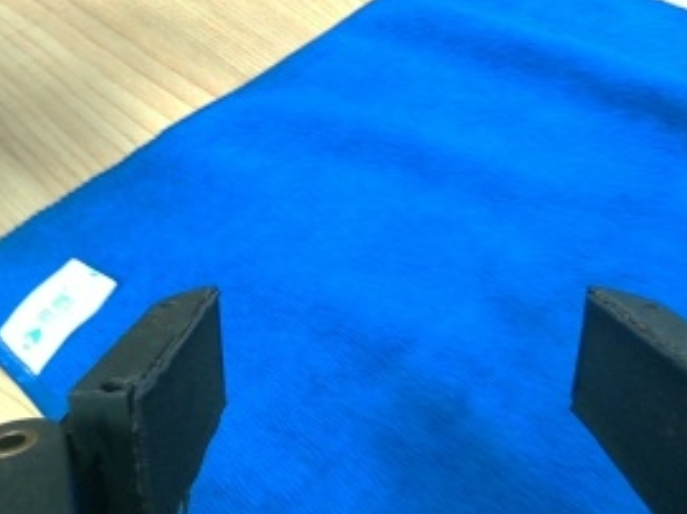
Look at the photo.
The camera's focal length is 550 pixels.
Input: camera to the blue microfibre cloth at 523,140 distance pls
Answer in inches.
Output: Maybe 7.9 inches.
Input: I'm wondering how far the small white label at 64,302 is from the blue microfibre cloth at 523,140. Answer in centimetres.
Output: That's roughly 16.7 centimetres.
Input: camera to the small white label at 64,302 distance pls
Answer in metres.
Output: 0.175 metres from the camera.
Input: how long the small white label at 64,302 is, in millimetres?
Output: Best guess, 34 millimetres.
